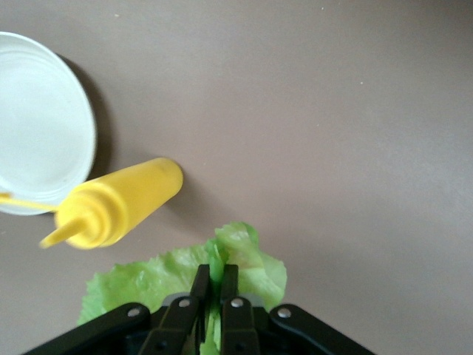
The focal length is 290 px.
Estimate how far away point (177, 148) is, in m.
0.32
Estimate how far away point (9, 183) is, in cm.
34.6
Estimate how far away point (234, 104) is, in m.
0.30
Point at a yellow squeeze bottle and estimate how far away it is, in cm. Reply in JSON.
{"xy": [104, 207], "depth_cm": 18.5}
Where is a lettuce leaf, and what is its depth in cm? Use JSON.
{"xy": [145, 282], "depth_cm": 14.3}
